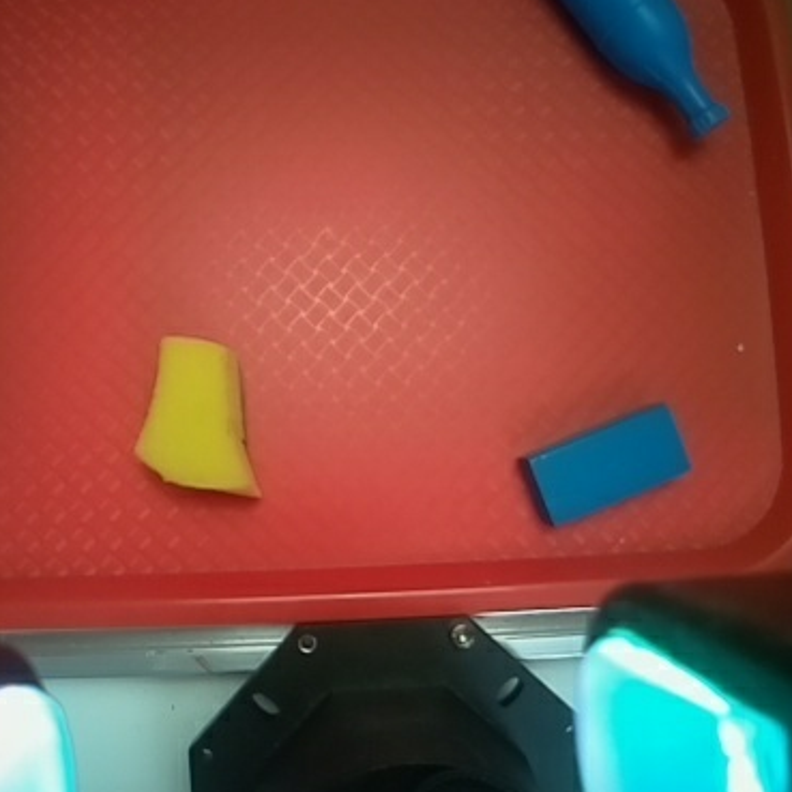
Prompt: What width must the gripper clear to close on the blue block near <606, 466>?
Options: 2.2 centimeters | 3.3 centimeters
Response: 3.3 centimeters

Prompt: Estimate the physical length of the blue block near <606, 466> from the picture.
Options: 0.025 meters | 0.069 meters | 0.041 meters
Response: 0.069 meters

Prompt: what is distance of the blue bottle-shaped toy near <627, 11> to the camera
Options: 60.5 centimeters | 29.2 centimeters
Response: 29.2 centimeters

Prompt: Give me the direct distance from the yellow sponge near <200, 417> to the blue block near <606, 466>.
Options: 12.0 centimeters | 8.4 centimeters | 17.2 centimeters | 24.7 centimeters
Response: 17.2 centimeters

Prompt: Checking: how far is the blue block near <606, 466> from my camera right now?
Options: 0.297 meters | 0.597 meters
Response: 0.297 meters

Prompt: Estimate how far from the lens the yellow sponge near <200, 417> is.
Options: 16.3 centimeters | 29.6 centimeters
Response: 29.6 centimeters

